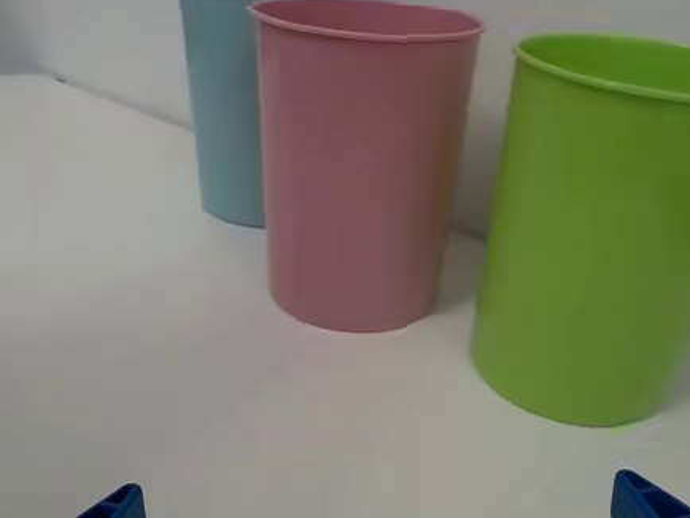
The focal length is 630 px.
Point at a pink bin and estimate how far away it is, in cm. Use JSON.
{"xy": [361, 132], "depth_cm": 41.0}
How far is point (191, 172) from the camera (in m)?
0.755
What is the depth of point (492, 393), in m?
0.451
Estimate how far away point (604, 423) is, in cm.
42.3
